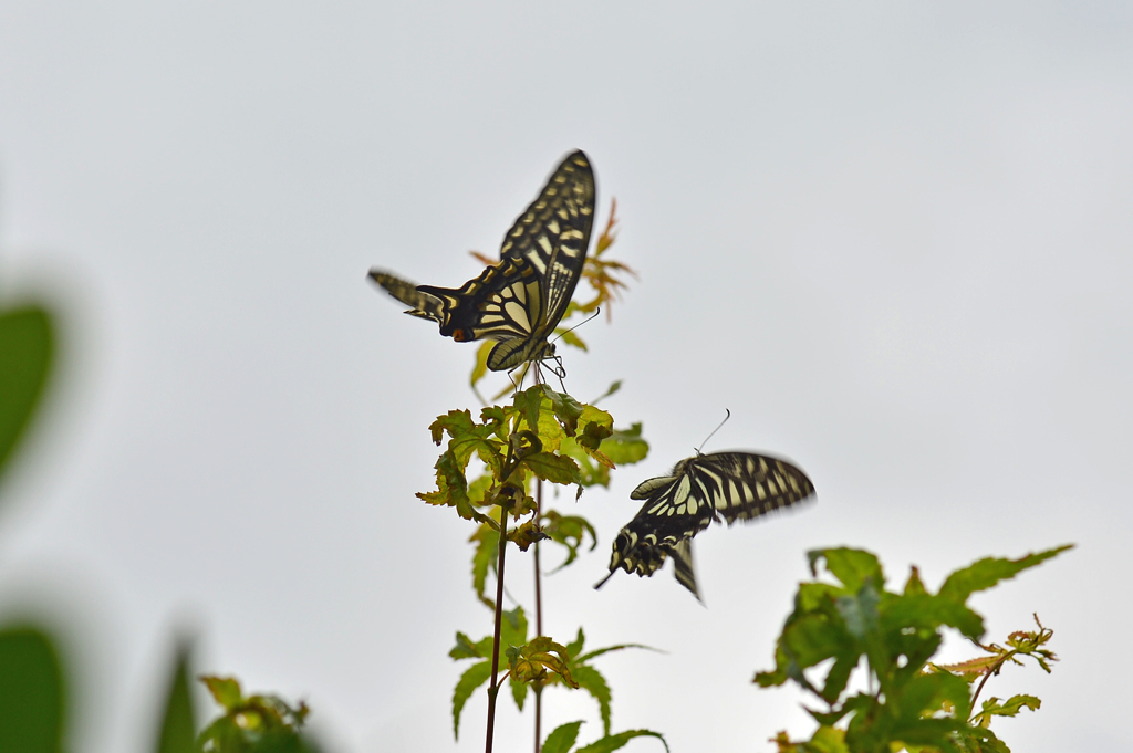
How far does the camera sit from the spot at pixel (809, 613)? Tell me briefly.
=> 16.8 cm, roughly.
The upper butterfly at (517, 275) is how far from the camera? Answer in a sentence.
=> I'd estimate 27.3 cm.
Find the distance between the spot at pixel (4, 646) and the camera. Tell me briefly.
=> Around 10.5 cm.
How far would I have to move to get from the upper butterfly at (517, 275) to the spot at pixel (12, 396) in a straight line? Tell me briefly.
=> Looks like 17.4 cm.
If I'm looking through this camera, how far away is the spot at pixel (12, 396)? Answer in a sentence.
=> The camera is 10.6 cm from the spot at pixel (12, 396).
